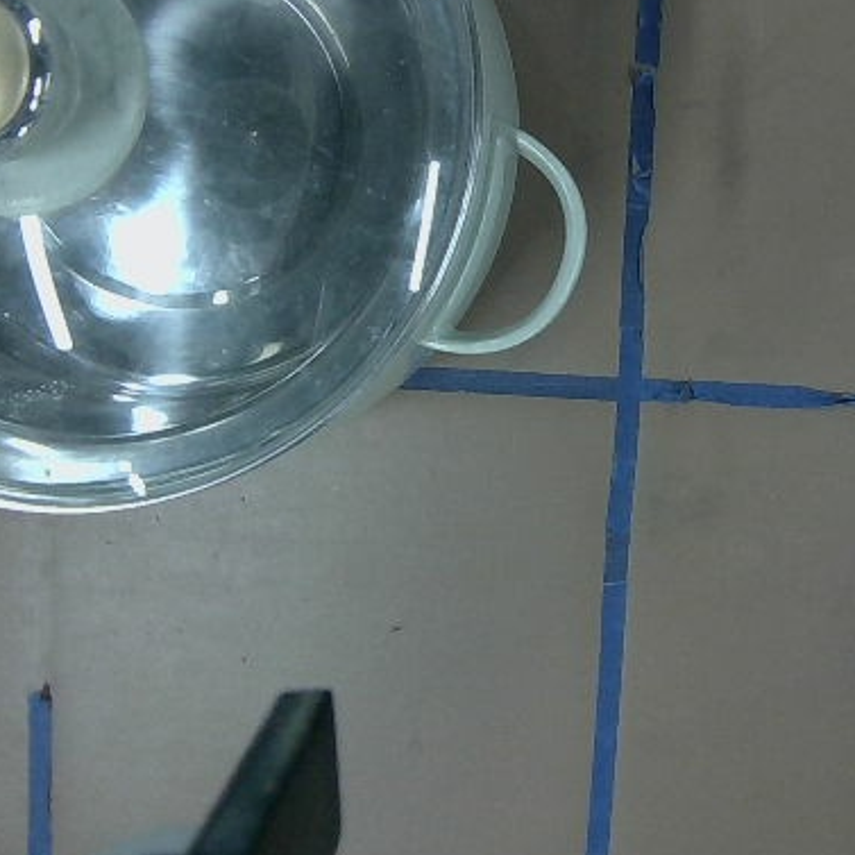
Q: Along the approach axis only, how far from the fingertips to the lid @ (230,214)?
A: 0.234 m
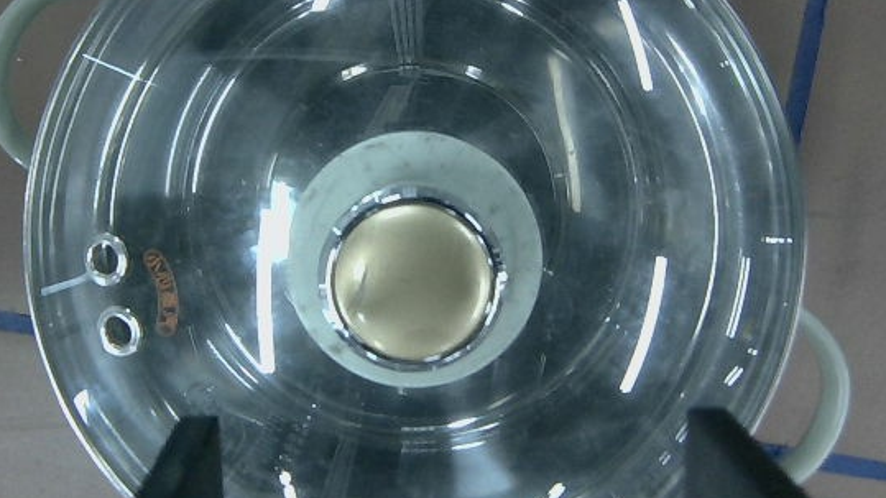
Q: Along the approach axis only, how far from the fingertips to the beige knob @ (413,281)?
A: 0.021 m
